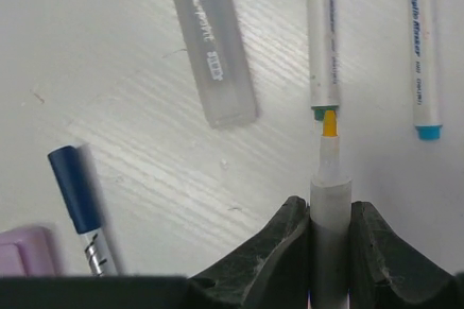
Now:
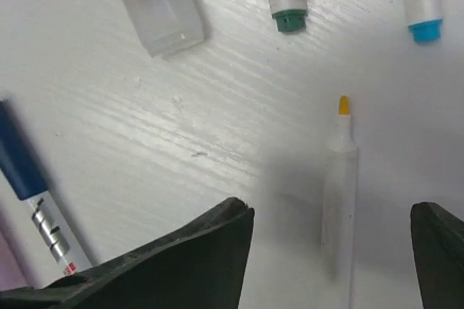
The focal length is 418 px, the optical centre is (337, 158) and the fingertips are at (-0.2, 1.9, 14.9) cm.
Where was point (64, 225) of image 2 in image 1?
[110, 258]
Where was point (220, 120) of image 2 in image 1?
[256, 183]
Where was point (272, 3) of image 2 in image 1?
[313, 98]
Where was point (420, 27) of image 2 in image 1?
[425, 129]
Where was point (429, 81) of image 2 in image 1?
[428, 168]
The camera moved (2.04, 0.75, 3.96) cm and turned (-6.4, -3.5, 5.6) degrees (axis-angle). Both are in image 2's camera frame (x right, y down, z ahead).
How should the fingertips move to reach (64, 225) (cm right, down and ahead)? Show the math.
Same point in image 1: (110, 258)
Lens distortion: small
With the camera's turn undone = (110, 258) rotated by (6.4, 3.5, -5.6) degrees = (155, 227)
Disparity in x = 155 - 64 = 91 px
Pixels from centre = 155 - 337 = -182 px
Depth = (focal length * move right - pixels from centre * move ahead) / disparity = (418 * 2.04 - (-182) * 3.96) / 91 = (852.72 - (-720.72)) / 91 = 1573.44 / 91 = 17.3 cm
Right of the camera = (x - centre x) * depth / focal length = (64 - 337) * 17.3 / 418 = -11.3 cm
Down from the camera = (y - centre y) * depth / focal length = (225 - 158) * 17.3 / 418 = 2.8 cm
Offset = (right, down, depth) - fingertips = (-11.3, 2.8, 17.3) - (-0.2, 1.9, 14.9) = (-11.1, 0.9, 2.4) cm
Is that point where the fingertips would close? no
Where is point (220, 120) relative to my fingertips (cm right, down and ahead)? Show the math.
Same point in image 1: (256, 183)
Lens distortion: small
With the camera's turn undone = (256, 183) rotated by (6.4, 3.5, -5.6) degrees = (283, 143)
Disparity in x = 283 - 220 = 63 px
Pixels from centre = 283 - 337 = -54 px
Depth = (focal length * move right - pixels from centre * move ahead) / disparity = (418 * 2.04 - (-54) * 3.96) / 63 = (852.72 - (-213.84)) / 63 = 1066.56 / 63 = 16.9 cm
Right of the camera = (x - centre x) * depth / focal length = (220 - 337) * 16.9 / 418 = -4.7 cm
Down from the camera = (y - centre y) * depth / focal length = (120 - 158) * 16.9 / 418 = -1.5 cm
Offset = (right, down, depth) - fingertips = (-4.7, -1.5, 16.9) - (-0.2, 1.9, 14.9) = (-4.5, -3.4, 2.0) cm
Is that point where the fingertips would close? no
